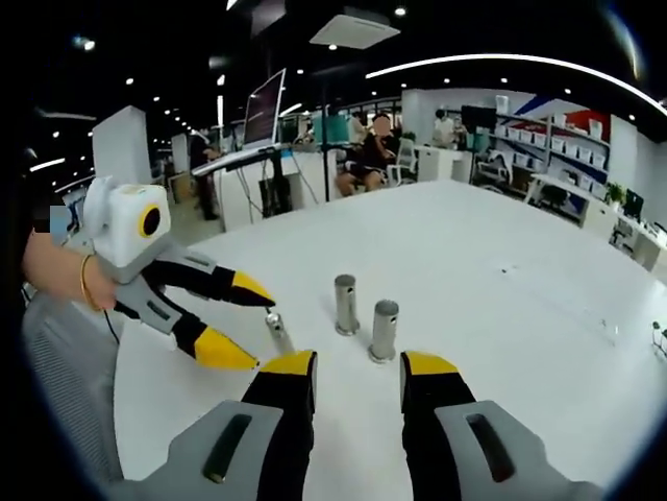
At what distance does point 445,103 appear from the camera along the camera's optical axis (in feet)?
13.82

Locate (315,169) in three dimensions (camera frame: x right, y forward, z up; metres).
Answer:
(-0.300, 1.954, 0.798)

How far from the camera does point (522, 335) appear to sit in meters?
0.18

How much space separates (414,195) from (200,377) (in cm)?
68.3

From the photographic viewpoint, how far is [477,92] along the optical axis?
11.315 ft

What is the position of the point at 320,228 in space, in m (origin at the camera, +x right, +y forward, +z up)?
(-0.056, 0.458, 0.056)

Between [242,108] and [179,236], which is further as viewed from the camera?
[242,108]

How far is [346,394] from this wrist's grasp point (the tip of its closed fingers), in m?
0.07

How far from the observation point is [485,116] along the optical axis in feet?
8.39

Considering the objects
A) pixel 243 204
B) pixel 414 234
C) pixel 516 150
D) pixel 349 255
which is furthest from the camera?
pixel 516 150

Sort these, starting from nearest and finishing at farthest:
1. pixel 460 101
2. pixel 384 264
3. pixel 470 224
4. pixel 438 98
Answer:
pixel 384 264, pixel 470 224, pixel 460 101, pixel 438 98

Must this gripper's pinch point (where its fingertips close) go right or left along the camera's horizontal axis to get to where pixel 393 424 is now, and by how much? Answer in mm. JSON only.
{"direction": "right", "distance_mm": 32}

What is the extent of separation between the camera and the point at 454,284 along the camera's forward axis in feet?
0.92

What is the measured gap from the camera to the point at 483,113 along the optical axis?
2554 millimetres

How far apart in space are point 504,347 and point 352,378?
0.17 metres

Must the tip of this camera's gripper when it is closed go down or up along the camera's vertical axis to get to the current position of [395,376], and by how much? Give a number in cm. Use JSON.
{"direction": "down", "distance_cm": 4.7}

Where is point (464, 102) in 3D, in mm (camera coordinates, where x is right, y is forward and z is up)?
(2817, 3836, 3658)

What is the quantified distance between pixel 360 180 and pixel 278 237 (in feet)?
6.46

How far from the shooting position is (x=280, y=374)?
0.262ft

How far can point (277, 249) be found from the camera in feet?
1.26

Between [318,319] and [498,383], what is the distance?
0.20 m

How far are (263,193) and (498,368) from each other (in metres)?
2.08

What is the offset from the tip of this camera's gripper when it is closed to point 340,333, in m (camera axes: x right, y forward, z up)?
(-0.011, 0.095, -0.020)

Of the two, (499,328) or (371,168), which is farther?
(371,168)

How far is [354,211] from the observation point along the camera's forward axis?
0.54 m

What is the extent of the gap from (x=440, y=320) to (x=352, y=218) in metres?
0.32

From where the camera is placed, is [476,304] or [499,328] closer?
[499,328]
